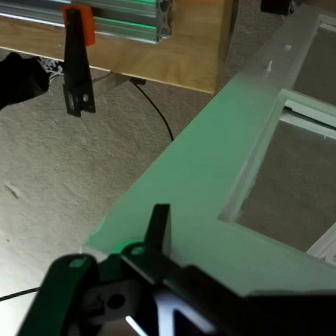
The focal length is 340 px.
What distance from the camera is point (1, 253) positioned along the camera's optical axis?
258.2 cm

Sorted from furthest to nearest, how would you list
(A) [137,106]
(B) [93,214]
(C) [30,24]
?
(B) [93,214]
(A) [137,106]
(C) [30,24]

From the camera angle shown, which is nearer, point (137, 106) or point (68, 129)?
point (137, 106)

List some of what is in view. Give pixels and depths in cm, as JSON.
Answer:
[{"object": "wooden table", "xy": [187, 61], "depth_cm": 37.9}, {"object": "clamp", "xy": [79, 88], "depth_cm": 36.3}]

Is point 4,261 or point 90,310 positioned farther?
point 4,261

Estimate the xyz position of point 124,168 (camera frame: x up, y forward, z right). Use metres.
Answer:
(-0.004, 1.606, -0.199)

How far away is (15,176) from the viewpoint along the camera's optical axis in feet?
6.57

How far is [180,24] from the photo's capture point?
363 millimetres

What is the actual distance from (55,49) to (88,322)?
394mm

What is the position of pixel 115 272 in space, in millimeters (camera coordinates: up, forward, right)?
(-35, 115, -17)

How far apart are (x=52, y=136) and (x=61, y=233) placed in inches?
28.19

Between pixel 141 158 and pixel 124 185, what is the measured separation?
0.697ft

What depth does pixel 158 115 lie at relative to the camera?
53.51 inches

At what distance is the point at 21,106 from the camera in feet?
5.51

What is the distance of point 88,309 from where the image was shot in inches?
4.27

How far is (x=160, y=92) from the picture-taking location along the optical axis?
130.7cm

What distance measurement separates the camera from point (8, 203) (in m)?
2.19

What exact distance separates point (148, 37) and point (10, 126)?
1.65 m
